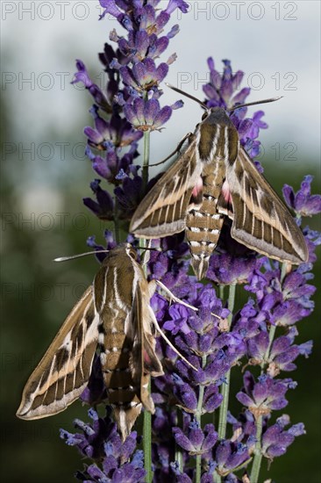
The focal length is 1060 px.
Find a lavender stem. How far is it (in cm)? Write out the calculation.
Location: (227, 375)
Endpoints: (222, 438), (232, 284)
Apparent size = sqrt((232 - 222)^2 + (438 - 284)^2) = 154 px
Physical size: about 3.1 cm
Distance = focal length * physical size / apparent size = 1060 * 3.1 / 154 = 21.3 cm
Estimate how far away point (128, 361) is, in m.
0.205
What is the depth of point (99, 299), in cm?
21.5
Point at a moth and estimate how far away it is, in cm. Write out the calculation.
Location: (113, 338)
Endpoints: (55, 414), (143, 271)
Apparent size = sqrt((143 - 55)^2 + (414 - 271)^2) = 168 px
Physical size: about 3.3 cm
Distance = focal length * physical size / apparent size = 1060 * 3.3 / 168 = 20.8 cm
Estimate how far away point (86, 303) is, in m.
0.219
